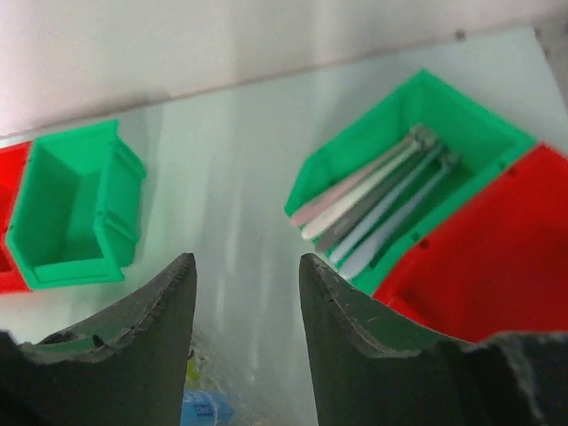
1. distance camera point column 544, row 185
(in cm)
32.3 centimetres
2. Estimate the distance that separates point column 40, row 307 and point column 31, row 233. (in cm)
8.9 centimetres
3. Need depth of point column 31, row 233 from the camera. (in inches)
16.9 inches
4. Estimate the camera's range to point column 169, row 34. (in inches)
18.8 inches
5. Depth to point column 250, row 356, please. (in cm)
37.5 centimetres
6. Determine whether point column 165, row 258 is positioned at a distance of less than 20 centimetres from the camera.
No
